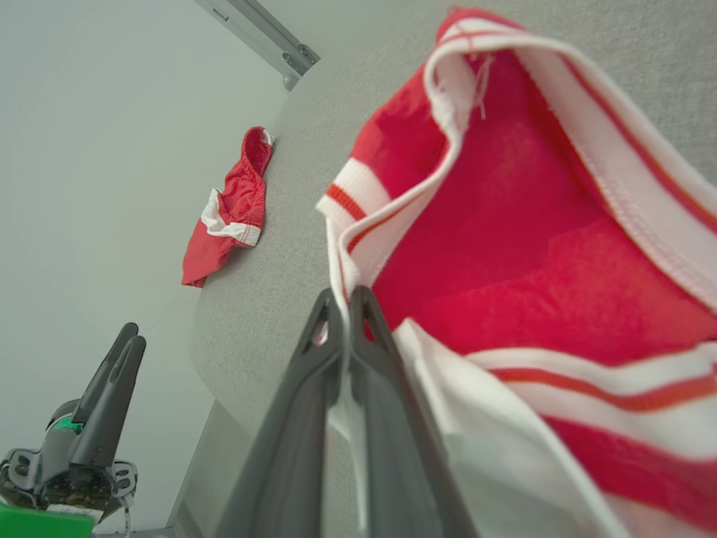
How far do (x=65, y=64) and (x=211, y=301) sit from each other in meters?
0.604

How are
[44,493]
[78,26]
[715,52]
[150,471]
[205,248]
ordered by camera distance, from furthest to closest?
[150,471] > [78,26] > [205,248] > [44,493] > [715,52]

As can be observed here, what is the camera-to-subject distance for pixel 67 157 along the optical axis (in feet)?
2.227

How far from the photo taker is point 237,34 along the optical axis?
0.865 meters

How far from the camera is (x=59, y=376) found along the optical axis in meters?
0.701

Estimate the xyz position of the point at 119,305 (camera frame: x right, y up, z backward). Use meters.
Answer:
(-0.516, -0.080, -0.761)

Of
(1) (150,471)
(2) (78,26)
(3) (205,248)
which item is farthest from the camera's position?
(1) (150,471)

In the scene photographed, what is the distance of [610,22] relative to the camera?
8.80 inches

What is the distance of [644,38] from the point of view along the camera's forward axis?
0.671 ft

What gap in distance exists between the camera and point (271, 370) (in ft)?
1.099

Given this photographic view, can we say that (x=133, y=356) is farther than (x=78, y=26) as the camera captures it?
No

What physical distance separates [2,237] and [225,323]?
1.821 ft

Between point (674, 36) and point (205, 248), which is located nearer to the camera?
point (674, 36)

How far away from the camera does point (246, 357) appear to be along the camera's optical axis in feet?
1.225

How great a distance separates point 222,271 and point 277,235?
130mm

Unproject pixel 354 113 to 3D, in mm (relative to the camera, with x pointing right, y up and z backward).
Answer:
(-4, 163, -389)

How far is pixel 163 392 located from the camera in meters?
0.840

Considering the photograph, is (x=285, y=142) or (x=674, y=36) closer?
(x=674, y=36)

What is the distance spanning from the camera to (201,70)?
0.816 m

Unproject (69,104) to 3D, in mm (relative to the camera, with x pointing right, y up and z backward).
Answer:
(-565, 323, -670)

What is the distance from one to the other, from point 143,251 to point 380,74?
65.6 cm

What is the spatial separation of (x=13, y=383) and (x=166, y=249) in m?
0.385

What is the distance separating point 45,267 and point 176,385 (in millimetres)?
381
